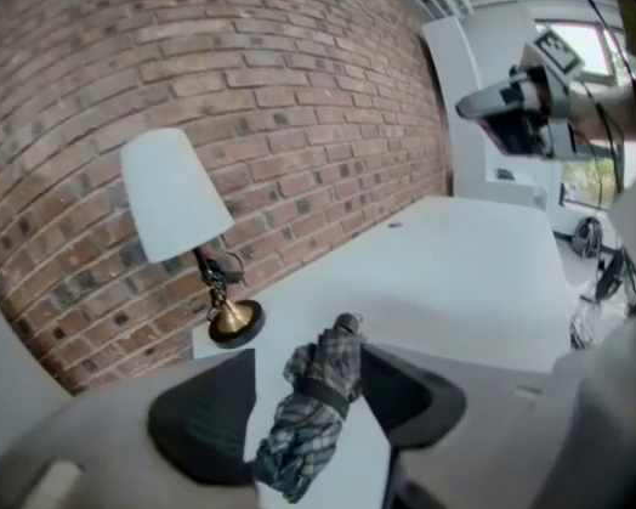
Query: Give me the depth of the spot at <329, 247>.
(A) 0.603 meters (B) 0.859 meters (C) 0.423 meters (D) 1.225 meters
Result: A
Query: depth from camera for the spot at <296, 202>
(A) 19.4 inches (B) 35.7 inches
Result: A
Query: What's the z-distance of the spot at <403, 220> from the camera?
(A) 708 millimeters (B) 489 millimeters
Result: A
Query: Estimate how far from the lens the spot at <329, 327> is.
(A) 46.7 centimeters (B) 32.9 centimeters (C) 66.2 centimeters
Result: B
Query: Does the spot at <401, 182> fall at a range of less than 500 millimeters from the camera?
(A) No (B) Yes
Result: A
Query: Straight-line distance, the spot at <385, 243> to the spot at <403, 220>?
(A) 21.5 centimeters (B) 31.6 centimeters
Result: A
